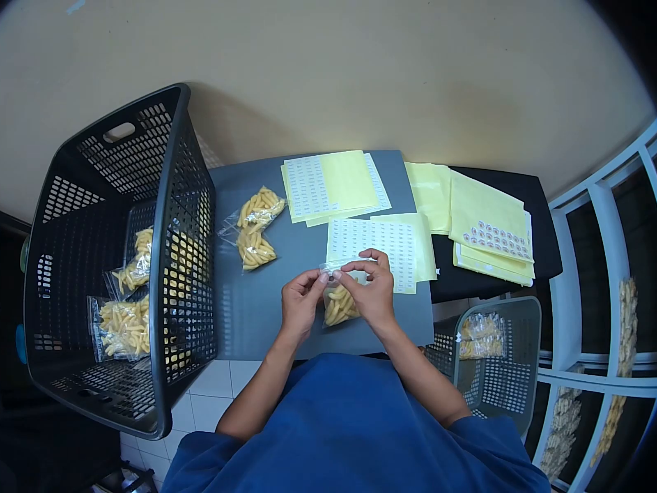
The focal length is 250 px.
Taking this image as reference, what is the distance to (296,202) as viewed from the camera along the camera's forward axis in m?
0.587

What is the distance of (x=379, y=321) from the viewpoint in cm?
37.7

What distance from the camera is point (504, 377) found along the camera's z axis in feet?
2.526

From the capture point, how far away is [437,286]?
612 mm

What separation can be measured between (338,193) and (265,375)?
0.427 meters

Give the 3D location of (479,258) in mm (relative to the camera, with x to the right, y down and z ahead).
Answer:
(426, 27, 615)

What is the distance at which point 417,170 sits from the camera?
684 mm

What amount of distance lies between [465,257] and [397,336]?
376 millimetres

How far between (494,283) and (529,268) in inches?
5.91

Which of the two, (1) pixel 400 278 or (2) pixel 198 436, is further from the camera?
(1) pixel 400 278

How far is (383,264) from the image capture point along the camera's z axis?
43.9 cm

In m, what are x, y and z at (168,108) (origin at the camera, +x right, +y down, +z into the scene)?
(-0.288, -0.268, 0.353)

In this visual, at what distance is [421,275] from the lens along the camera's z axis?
1.810ft

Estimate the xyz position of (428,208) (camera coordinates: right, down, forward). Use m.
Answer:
(0.278, -0.105, 0.656)

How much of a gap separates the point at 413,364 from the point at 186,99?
559mm

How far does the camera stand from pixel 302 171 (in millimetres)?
607

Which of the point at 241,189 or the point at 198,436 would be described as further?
the point at 241,189

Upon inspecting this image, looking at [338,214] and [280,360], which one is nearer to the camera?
[280,360]

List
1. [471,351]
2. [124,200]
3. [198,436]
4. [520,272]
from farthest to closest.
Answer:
[471,351]
[520,272]
[124,200]
[198,436]

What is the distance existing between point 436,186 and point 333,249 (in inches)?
14.86

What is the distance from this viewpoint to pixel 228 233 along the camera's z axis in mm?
542

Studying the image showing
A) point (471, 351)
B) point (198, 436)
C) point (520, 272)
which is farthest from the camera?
point (471, 351)

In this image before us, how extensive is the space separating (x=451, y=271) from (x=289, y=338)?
467 millimetres
